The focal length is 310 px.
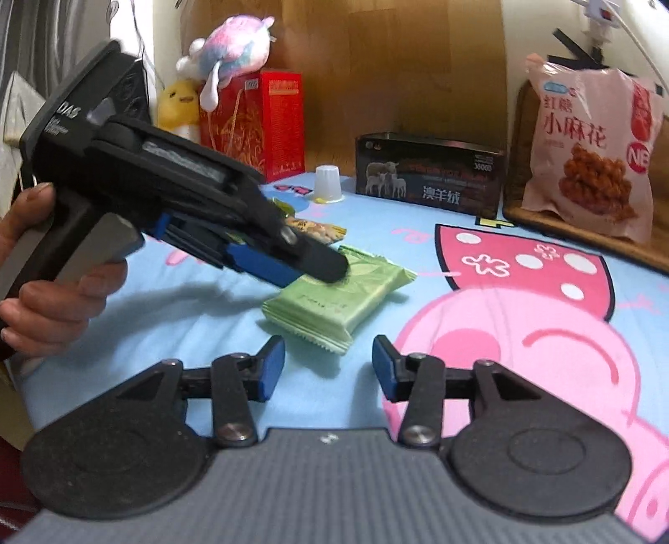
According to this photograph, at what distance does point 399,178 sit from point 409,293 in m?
0.23

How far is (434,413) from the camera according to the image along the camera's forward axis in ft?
0.20

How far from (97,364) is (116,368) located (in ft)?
0.06

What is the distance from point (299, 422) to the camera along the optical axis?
5.25 inches

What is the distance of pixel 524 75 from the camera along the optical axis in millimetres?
342

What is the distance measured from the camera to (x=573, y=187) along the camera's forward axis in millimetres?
304

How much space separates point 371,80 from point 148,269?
0.45 meters

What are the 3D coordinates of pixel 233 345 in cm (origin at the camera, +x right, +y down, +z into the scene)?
(-5.7, 4.7, 17.8)

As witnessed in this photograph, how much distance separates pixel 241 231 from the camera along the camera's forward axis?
13.0 centimetres

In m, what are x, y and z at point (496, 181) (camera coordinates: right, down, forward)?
(0.207, -0.105, 0.331)

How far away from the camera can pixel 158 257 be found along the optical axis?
28.1 centimetres

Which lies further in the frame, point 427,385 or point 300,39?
point 300,39

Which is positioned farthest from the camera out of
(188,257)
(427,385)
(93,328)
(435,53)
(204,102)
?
(204,102)

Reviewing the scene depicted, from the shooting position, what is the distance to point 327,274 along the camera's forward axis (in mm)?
152

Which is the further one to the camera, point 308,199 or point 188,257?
point 308,199

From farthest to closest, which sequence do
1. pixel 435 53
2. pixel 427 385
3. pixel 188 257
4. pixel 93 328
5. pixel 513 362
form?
pixel 435 53 → pixel 188 257 → pixel 93 328 → pixel 513 362 → pixel 427 385

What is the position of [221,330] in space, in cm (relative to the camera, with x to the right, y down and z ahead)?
(-6.8, 4.1, 19.0)

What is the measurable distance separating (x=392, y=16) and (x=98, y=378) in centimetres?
59.3

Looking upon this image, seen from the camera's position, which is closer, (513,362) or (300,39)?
(513,362)

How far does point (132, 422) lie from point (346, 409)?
10.7 cm

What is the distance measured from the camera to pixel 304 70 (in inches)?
20.08

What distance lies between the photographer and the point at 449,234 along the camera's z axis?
0.995 ft

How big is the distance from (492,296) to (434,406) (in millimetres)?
171
